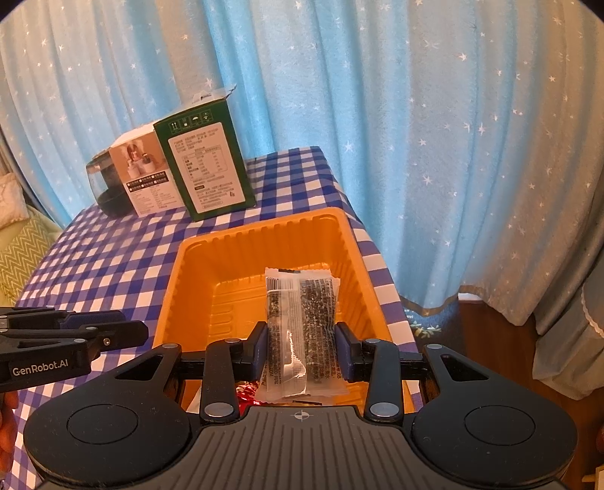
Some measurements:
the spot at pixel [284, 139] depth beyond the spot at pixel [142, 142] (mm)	228
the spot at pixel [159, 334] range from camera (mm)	249
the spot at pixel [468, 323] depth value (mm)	1043
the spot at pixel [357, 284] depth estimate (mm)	261
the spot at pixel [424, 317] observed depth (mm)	1097
